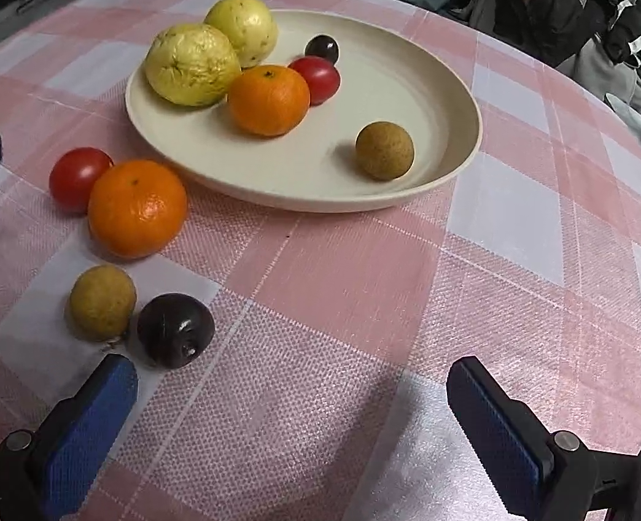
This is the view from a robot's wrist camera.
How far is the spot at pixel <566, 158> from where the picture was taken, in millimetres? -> about 240 millimeters
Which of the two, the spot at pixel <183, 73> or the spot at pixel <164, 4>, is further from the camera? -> the spot at pixel <164, 4>
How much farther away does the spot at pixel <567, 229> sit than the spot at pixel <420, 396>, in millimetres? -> about 63 millimeters
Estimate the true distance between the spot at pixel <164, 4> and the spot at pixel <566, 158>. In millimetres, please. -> about 408 millimeters
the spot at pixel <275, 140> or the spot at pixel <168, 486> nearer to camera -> the spot at pixel <168, 486>
